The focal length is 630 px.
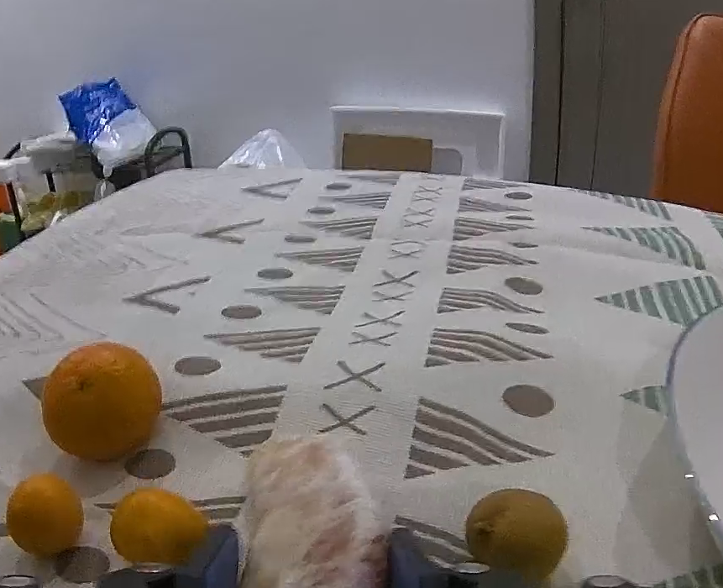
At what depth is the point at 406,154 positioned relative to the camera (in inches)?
65.79

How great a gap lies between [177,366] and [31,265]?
19.4 centimetres

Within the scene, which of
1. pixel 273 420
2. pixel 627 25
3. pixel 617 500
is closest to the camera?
pixel 617 500

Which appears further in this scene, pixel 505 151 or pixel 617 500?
pixel 505 151

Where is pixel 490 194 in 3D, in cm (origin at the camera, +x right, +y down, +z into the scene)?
(9.1, -7.2, 43.4)

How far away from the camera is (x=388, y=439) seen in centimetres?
20.9

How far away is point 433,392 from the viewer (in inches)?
8.77

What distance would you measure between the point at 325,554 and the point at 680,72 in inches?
25.10

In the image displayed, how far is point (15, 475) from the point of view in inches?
7.77

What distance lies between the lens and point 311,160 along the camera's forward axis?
1.80m

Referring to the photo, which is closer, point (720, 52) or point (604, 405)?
point (604, 405)

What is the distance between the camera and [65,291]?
329 millimetres

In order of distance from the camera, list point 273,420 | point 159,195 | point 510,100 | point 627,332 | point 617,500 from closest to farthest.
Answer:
point 617,500
point 273,420
point 627,332
point 159,195
point 510,100

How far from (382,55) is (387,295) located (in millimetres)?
1467

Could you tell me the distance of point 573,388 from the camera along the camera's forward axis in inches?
8.89

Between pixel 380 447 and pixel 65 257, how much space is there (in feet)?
0.89

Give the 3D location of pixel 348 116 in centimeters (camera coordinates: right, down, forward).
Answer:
(-2.9, -49.3, 169.0)

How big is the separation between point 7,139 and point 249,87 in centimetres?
103.2

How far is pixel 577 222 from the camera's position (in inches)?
14.97

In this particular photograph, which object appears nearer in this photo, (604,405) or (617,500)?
(617,500)

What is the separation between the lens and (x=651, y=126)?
1.48 meters

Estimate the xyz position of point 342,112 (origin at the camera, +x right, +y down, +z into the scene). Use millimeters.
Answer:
(-48, -503, 1691)

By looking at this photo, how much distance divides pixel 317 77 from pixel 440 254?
1.48 metres
